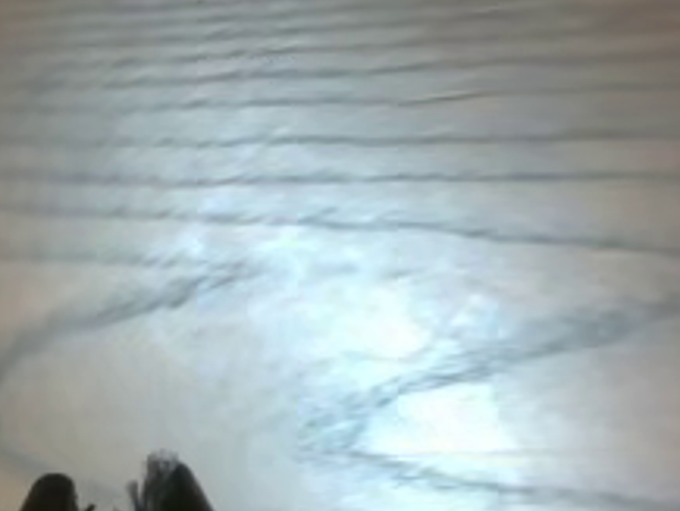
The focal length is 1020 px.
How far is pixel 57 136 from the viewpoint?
0.22 metres

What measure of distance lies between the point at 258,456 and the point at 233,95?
0.301 ft

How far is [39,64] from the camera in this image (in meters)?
0.21

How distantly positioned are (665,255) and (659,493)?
58 mm

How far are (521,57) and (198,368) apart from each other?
0.330 ft

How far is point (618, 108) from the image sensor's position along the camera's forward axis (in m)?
0.21

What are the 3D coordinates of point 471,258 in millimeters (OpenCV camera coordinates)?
(26, 0, 225)

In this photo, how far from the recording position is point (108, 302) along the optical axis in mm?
238

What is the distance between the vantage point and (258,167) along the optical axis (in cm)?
21.9

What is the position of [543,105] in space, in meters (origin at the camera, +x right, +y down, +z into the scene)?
(0.037, -0.029, 0.209)

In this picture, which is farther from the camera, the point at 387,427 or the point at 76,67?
the point at 387,427

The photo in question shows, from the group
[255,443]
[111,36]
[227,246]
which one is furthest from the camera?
[255,443]

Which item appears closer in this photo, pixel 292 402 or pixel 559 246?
pixel 559 246

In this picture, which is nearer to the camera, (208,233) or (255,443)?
(208,233)

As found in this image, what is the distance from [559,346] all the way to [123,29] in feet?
0.37

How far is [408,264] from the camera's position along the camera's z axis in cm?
22.7

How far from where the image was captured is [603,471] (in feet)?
0.81

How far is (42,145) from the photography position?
221mm

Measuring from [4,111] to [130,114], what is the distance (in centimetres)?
2.9

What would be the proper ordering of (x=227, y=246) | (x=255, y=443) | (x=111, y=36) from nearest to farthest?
(x=111, y=36)
(x=227, y=246)
(x=255, y=443)

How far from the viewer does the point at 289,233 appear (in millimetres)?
226

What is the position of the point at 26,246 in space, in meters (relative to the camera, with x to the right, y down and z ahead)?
(-0.074, -0.002, 0.233)

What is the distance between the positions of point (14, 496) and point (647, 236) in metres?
0.17
